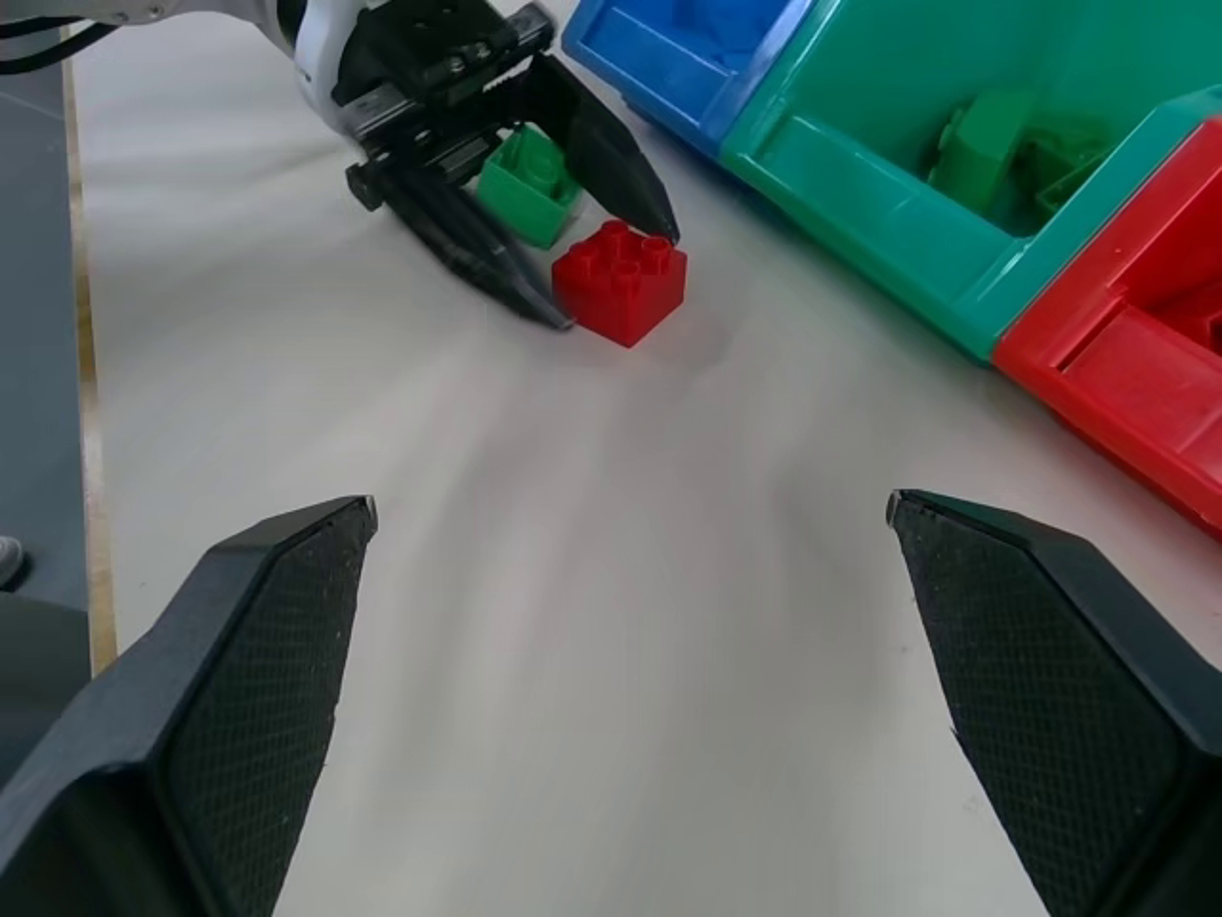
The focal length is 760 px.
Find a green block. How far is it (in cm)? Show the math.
Location: (522, 182)
Endpoints: (495, 153), (571, 220)
Size in pixels = √((571 - 495)² + (220 - 153)²) = 101 px
Real size ≈ 3.4 cm
Depth = focal length × real size / size in pixels = 760 × 3.4 / 101 = 25.6 cm
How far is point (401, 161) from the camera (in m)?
0.238
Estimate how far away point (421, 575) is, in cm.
19.5
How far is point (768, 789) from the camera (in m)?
0.157
